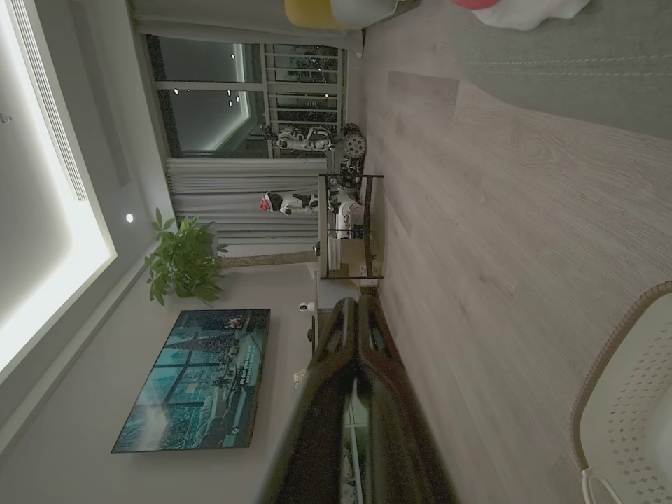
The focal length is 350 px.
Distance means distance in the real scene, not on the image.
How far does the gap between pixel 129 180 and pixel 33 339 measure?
1.87 meters

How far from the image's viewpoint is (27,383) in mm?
2499

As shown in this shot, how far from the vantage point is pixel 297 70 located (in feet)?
11.97

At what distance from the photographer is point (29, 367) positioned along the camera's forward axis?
2529mm

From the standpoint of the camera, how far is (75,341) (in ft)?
9.39

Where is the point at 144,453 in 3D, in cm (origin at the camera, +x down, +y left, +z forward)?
(118.7, 112.0, 207.5)

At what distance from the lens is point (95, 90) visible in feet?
10.68

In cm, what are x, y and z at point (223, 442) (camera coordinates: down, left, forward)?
(110.6, 64.8, 204.5)

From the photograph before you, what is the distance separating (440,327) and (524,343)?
0.59 metres

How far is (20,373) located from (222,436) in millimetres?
1576

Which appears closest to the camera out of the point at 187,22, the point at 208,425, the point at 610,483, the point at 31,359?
the point at 610,483

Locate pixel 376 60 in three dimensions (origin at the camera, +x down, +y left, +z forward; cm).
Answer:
(-141.7, -30.1, 255.5)

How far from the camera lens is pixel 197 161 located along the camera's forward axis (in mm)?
3833

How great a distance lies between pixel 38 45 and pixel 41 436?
2.70 meters

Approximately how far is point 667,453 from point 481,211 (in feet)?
2.40

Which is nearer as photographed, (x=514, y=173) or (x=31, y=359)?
(x=514, y=173)

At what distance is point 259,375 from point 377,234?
52.64 inches

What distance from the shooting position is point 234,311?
2.96m

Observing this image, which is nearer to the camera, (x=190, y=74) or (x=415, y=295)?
(x=415, y=295)

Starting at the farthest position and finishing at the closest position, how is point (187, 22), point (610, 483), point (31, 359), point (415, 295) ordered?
point (187, 22), point (31, 359), point (415, 295), point (610, 483)

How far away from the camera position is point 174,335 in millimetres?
2784

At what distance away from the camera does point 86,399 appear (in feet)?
8.01

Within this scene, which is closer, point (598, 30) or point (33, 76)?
point (598, 30)
